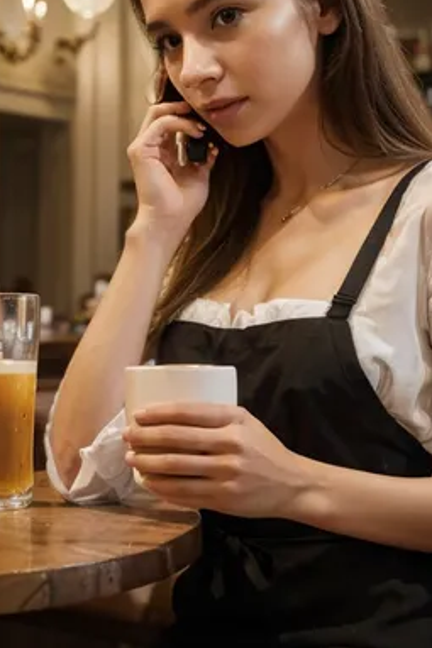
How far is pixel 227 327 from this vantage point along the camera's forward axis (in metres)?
1.46

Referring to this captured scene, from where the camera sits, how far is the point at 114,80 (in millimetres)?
8295

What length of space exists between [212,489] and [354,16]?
61 centimetres

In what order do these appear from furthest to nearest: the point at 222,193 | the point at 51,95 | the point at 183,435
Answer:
the point at 51,95
the point at 222,193
the point at 183,435

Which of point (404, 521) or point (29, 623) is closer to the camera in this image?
point (404, 521)

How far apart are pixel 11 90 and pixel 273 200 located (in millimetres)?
6705

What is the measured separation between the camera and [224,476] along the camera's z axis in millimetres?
1149

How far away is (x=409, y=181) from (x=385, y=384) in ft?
0.77

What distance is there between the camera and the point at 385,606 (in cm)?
126

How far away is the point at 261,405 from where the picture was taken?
135cm

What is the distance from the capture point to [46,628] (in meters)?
3.04

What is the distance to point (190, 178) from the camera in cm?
163

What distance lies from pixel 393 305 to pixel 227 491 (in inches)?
11.6

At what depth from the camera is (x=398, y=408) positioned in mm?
1322

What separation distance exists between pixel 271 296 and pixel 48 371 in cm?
239

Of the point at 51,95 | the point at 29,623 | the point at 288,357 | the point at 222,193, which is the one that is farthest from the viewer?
the point at 51,95

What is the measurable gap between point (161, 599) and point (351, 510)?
55.7 inches

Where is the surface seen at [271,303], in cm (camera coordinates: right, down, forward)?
(6, -2, 141)

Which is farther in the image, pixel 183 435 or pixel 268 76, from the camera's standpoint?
pixel 268 76

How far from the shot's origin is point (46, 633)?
3229 millimetres

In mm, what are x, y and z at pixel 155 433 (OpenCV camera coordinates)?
(-52, 93, 1141)

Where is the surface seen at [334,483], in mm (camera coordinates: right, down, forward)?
(108, 145, 1218)
